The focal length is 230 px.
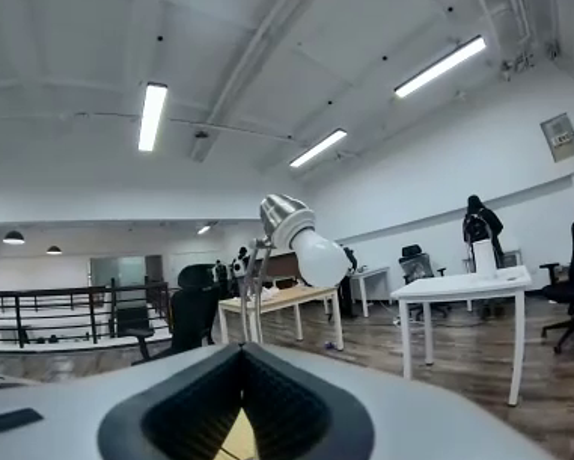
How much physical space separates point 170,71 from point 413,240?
4.725 metres

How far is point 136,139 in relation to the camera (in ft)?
11.430

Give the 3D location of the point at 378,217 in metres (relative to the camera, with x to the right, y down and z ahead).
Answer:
(1.846, -0.239, 4.543)

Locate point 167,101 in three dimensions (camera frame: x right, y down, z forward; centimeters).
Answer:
(-173.2, -198.2, 287.0)

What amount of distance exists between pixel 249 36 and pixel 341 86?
1563 mm

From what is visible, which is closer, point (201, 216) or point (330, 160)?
point (201, 216)

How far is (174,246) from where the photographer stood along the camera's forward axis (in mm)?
5625

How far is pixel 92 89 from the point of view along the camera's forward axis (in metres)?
2.194

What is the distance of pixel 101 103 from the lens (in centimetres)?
247.9

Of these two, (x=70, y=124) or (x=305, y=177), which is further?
(x=305, y=177)

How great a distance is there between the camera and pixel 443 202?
356.3cm

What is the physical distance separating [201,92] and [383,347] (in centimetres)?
411.4

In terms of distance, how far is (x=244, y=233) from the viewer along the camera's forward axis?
658.8 centimetres

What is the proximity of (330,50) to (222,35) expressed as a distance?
1348 millimetres

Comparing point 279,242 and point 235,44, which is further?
point 235,44

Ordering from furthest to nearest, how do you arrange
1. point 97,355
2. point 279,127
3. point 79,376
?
point 279,127
point 97,355
point 79,376

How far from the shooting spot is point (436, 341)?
2.252 metres

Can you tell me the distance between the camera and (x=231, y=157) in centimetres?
472.7

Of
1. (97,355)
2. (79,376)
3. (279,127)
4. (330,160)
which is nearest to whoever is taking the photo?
(79,376)

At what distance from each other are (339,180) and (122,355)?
17.789ft

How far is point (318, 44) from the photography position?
2388 mm

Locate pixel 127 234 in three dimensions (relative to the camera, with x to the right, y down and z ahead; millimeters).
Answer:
(-4382, 122, 5299)

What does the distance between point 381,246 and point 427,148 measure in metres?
2.002
